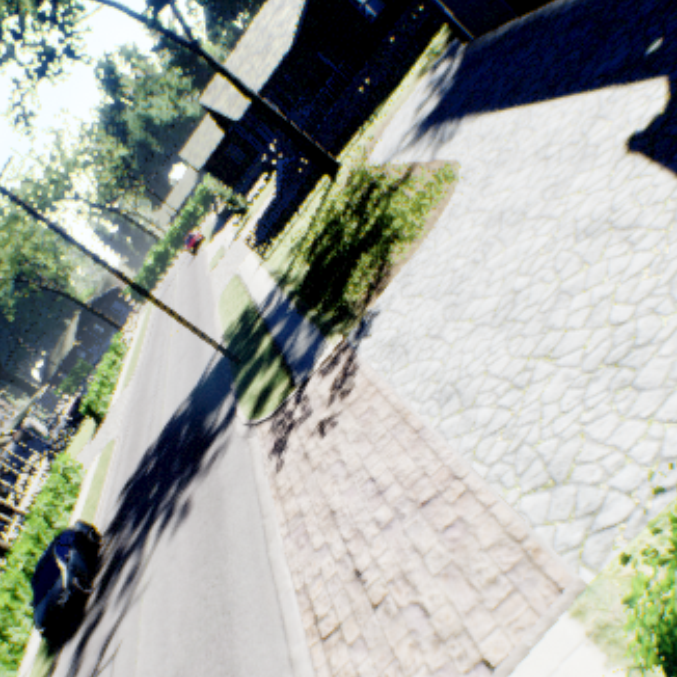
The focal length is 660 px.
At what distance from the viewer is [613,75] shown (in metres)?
12.9

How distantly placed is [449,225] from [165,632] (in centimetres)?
1043

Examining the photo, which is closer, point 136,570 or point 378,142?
point 136,570

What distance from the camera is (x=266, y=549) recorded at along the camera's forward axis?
11572 millimetres

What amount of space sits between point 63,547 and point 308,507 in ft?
44.0

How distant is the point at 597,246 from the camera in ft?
31.6

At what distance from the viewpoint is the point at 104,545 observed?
2217 cm

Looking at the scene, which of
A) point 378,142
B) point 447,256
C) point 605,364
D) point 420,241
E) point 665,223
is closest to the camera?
point 605,364

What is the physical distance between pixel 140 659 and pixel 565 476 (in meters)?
10.3

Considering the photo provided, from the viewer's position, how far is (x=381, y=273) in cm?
1630

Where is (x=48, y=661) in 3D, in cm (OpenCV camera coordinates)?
(-873, 973, 1821)

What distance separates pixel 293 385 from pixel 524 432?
8.57 m

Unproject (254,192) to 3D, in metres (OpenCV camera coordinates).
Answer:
(-7.18, -11.69, 56.69)

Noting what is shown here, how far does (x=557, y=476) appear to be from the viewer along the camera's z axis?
721 centimetres

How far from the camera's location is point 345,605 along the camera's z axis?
27.9ft

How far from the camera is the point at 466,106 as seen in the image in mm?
19588

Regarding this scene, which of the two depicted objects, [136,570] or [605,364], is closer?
[605,364]

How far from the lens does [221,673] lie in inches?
392

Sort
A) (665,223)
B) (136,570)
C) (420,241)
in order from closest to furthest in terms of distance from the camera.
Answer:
(665,223) < (420,241) < (136,570)

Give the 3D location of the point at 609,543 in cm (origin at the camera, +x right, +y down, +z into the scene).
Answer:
(246, 190, 611)

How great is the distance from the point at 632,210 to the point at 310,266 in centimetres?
1379

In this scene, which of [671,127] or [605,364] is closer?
[605,364]

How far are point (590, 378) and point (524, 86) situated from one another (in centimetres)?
1077
